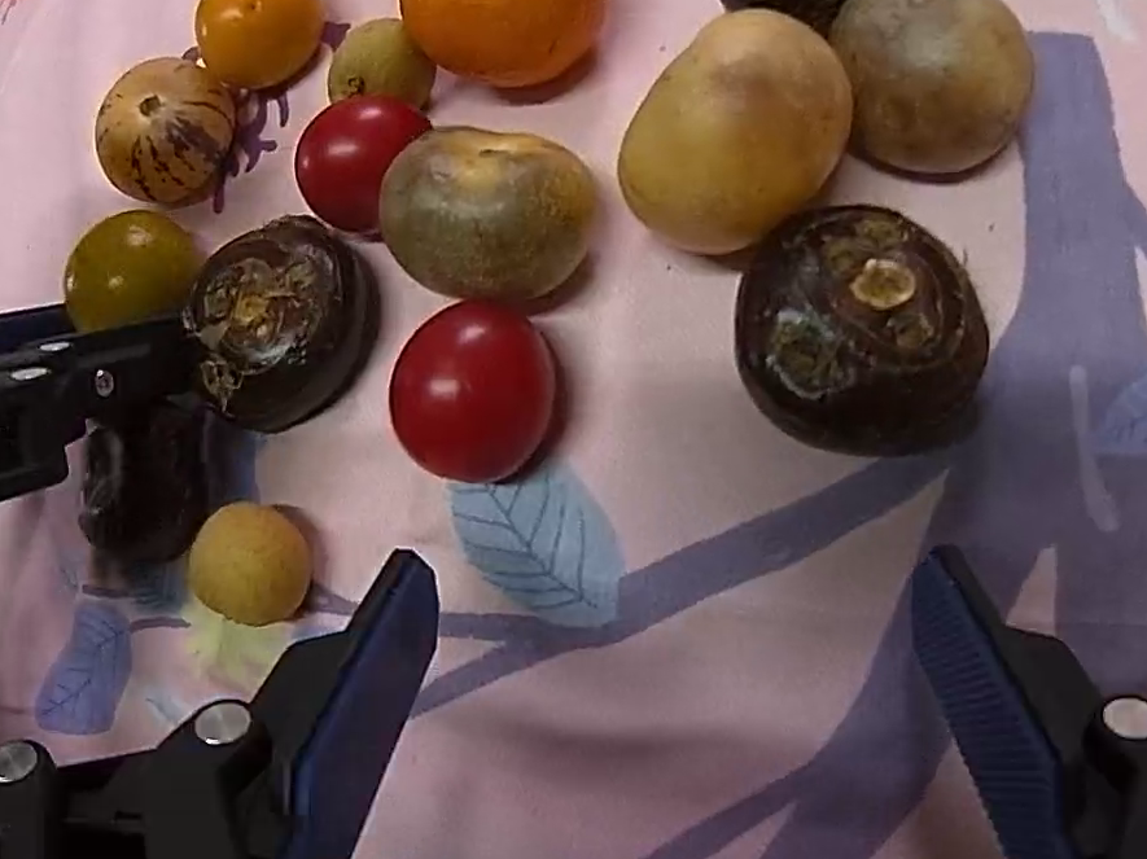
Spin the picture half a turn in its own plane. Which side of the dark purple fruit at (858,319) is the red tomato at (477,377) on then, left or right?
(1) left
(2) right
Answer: 2
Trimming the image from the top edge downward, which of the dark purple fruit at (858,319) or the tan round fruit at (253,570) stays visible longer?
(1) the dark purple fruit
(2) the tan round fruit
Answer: 2
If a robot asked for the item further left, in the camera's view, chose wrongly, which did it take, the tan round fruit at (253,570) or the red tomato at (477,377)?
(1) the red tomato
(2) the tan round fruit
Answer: 1
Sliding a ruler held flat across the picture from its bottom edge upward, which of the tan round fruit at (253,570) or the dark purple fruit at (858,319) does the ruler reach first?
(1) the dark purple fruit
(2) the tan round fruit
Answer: 2
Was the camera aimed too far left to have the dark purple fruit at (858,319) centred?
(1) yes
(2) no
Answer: 1
